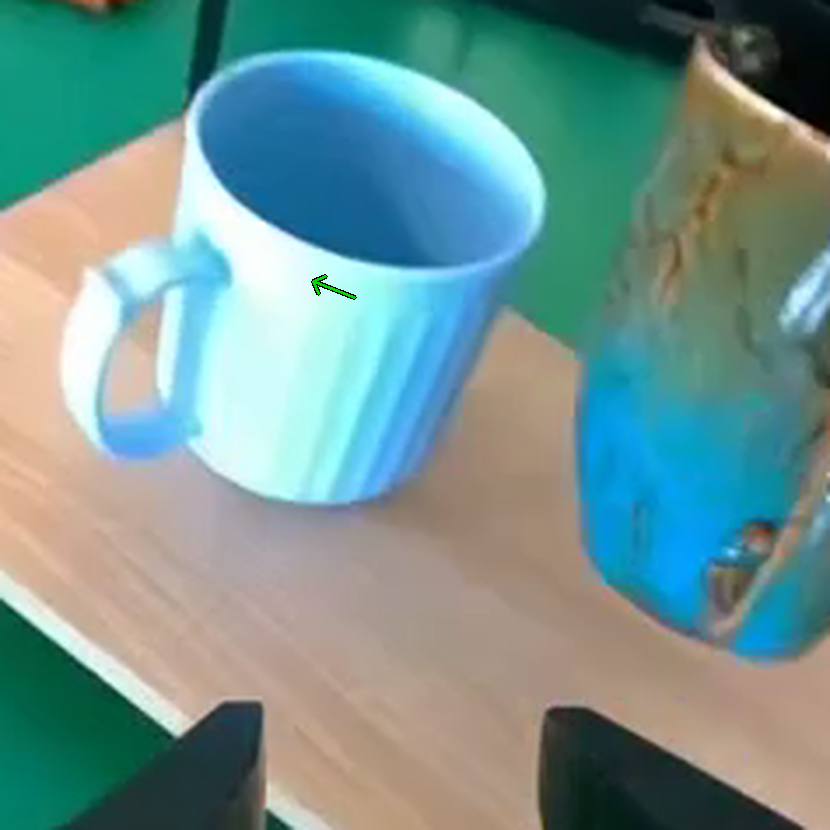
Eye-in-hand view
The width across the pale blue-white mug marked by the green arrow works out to 3.2 inches.
